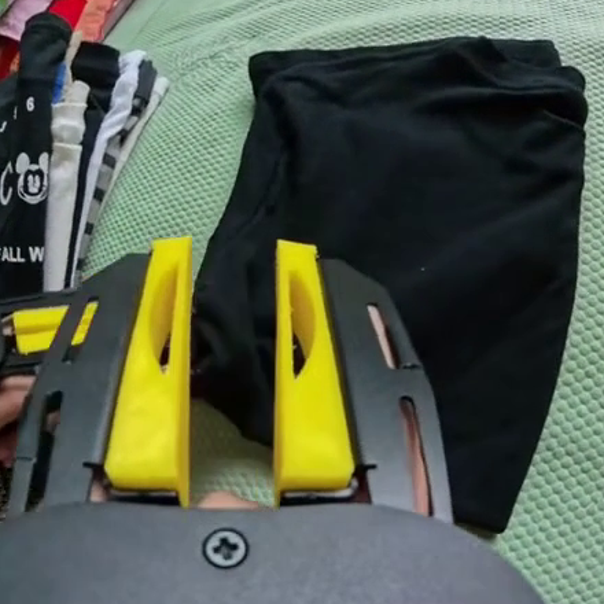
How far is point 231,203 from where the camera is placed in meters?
0.272

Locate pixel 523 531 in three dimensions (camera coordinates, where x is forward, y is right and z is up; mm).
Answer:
(178, 127, -128)

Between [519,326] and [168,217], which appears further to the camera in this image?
[168,217]

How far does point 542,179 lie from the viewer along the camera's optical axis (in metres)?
0.205

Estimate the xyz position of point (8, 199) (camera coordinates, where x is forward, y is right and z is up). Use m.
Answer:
(0.265, -0.257, 0.086)

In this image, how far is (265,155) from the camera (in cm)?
27.1

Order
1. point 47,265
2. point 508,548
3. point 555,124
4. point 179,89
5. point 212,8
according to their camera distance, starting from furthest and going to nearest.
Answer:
point 212,8, point 179,89, point 47,265, point 555,124, point 508,548

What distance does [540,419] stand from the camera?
0.607ft

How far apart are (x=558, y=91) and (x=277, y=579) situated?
288 mm

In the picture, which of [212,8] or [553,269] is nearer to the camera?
[553,269]

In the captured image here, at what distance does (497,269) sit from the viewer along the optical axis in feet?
0.674

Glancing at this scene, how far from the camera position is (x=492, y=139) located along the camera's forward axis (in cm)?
22.7

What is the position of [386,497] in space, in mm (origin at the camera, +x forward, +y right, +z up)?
(63, 15, -34)

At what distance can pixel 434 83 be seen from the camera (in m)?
0.247

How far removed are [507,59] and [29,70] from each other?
39.8 cm

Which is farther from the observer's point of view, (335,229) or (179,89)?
(179,89)

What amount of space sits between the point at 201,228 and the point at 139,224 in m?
0.070

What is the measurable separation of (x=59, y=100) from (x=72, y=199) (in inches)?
3.81

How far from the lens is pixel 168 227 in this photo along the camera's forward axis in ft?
1.018

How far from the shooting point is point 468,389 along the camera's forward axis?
0.666 ft

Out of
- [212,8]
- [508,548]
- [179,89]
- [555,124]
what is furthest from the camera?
[212,8]

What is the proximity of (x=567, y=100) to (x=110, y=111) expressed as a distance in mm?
396

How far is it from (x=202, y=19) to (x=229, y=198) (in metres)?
0.355
